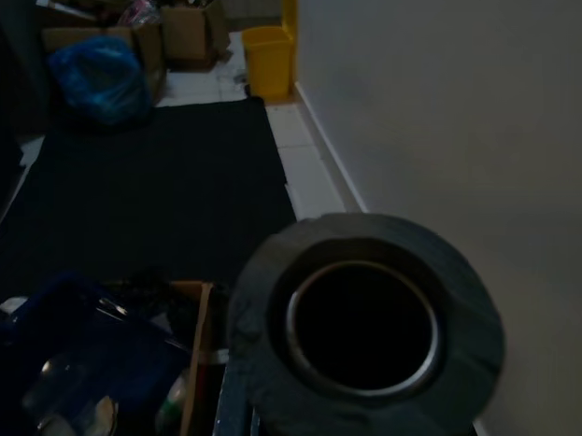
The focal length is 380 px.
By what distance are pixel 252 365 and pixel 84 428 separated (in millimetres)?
694

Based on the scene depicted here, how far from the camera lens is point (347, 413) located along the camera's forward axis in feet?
0.242

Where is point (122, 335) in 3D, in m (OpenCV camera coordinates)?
(-0.302, 0.212, 0.683)

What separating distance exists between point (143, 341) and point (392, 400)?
0.700 meters

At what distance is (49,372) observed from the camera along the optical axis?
652 millimetres

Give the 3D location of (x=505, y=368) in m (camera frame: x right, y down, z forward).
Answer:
(0.326, 0.228, 0.581)

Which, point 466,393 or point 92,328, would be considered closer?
point 466,393

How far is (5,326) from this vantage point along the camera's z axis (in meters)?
0.564

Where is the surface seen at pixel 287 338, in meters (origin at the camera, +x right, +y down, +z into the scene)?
(-0.001, 0.027, 0.086)

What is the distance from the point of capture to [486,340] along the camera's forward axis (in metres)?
0.078

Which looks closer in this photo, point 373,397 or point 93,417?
point 373,397

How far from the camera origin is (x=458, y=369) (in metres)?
0.076

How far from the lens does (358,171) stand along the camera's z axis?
1.118 metres

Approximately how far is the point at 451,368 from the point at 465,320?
1.0cm

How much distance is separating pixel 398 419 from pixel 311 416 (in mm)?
16

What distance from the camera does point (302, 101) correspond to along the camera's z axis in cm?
163.8

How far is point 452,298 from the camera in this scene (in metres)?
0.081

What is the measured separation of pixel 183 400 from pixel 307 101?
1251 mm

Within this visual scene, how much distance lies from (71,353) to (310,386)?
2.395ft

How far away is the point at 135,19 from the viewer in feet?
5.211

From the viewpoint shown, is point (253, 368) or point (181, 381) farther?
point (181, 381)
